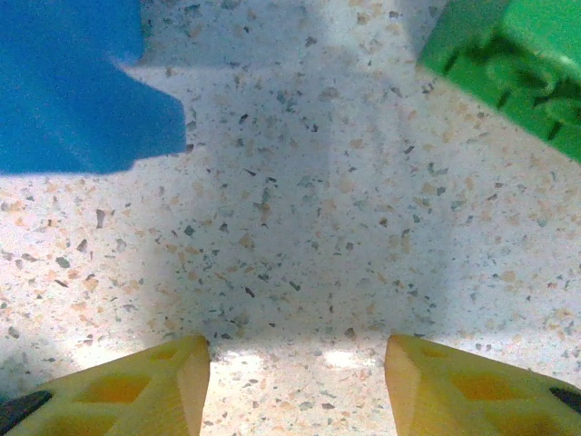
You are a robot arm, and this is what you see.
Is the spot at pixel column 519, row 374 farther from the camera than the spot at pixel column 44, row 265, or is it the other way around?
the spot at pixel column 44, row 265
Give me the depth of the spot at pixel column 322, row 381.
10.2 centimetres
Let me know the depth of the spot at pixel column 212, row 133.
8.4 centimetres
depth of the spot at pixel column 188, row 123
8.3 centimetres
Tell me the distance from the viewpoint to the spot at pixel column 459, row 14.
7.3 centimetres
